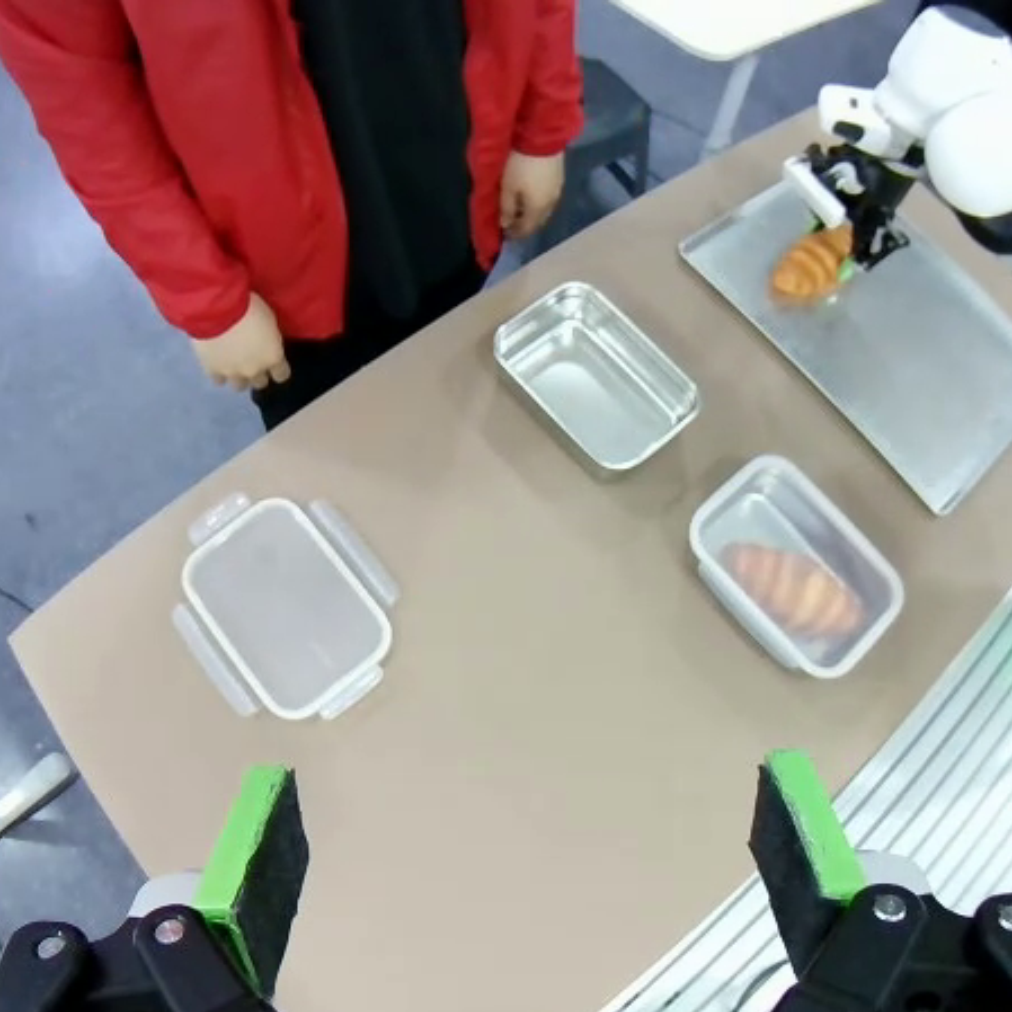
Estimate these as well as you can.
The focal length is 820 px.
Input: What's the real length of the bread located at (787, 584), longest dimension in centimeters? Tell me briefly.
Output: Along its longest axis, the bread located at (787, 584) measures 13.0 cm.
